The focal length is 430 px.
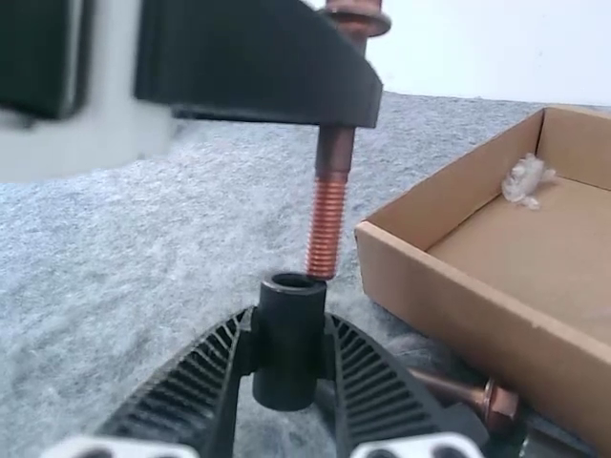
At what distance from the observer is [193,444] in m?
0.076

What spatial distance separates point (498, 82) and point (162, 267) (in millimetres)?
360

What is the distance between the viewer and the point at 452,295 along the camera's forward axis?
5.75 inches

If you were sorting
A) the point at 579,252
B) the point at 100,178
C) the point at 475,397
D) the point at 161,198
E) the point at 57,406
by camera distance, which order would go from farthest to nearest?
1. the point at 100,178
2. the point at 161,198
3. the point at 579,252
4. the point at 57,406
5. the point at 475,397

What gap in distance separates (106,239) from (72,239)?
1.06 inches

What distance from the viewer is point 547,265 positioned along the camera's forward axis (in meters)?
0.197

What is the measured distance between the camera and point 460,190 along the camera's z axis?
22.1 centimetres

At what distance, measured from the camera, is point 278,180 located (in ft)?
1.088

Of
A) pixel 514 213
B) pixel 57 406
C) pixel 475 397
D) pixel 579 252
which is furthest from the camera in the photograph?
pixel 514 213

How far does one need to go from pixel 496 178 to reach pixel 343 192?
16.0cm

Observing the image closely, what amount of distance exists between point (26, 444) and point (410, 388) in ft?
0.503

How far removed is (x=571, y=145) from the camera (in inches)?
9.54

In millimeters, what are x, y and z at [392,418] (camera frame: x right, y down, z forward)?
(14, 36, 81)

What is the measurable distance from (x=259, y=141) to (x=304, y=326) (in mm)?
328

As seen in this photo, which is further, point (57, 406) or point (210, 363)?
point (57, 406)

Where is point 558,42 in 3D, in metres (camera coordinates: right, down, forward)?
(0.211, -0.163, 0.375)

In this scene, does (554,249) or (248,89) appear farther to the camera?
(554,249)

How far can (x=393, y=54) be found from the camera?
0.479m

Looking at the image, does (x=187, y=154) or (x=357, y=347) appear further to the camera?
(x=187, y=154)

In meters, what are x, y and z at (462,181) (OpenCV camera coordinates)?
(0.075, -0.024, 0.220)

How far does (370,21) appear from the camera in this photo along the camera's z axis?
0.333ft

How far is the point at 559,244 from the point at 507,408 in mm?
107

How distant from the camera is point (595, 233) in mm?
211
